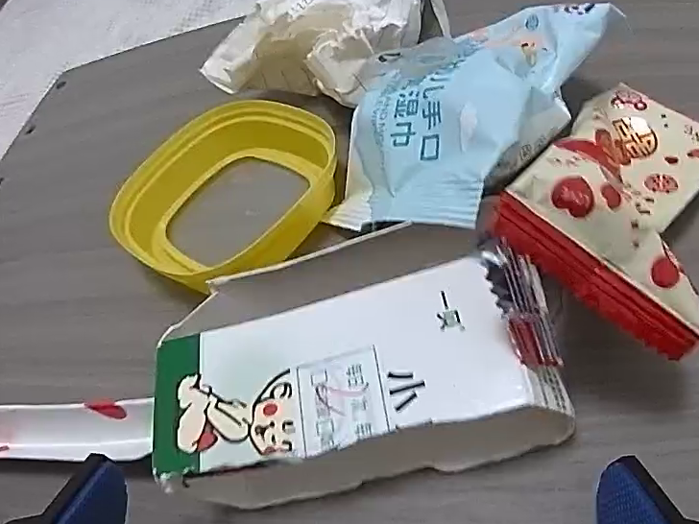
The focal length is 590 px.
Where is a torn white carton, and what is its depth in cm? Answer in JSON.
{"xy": [370, 357], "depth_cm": 11.9}
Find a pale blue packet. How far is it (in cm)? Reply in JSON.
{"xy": [445, 128], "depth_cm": 13.7}
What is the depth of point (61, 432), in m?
0.150
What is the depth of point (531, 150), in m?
0.125
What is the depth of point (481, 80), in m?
0.132
